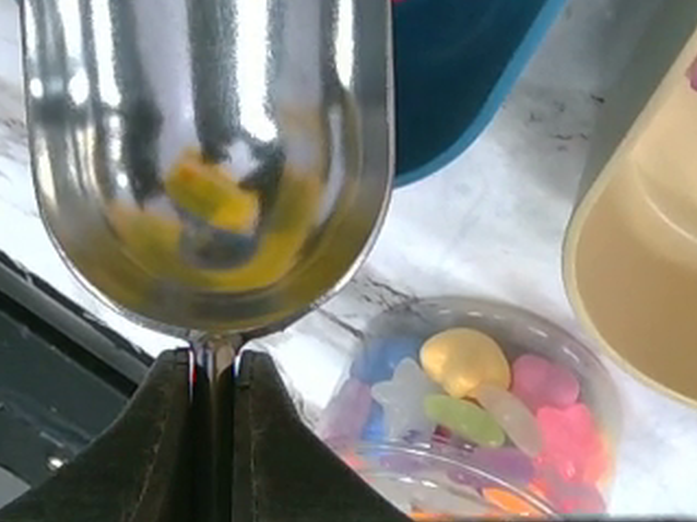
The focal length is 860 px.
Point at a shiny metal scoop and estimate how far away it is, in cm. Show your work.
Pixel: (208, 12)
Opposite edges: (60, 244), (370, 239)
Span in the image = √((370 - 60)² + (244 - 239)²) = 310 px
Real span ≈ 5.0 cm
Distance = focal length × real span / span in the image = 860 × 5.0 / 310 = 13.9 cm
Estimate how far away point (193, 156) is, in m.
0.134
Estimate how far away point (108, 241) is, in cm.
13.8
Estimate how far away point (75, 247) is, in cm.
14.0
